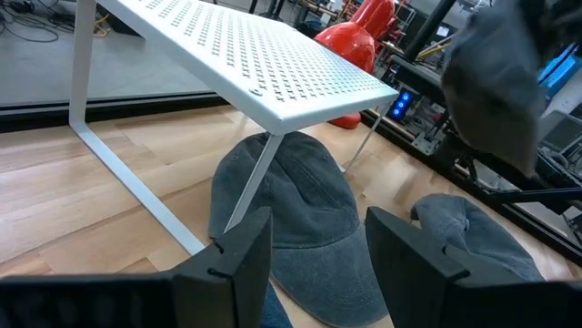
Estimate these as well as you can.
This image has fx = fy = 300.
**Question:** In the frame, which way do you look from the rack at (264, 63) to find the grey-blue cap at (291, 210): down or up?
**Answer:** Down.

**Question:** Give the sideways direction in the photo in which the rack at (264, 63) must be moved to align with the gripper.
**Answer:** Right.

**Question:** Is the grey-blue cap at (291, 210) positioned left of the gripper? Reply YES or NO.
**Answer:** YES.

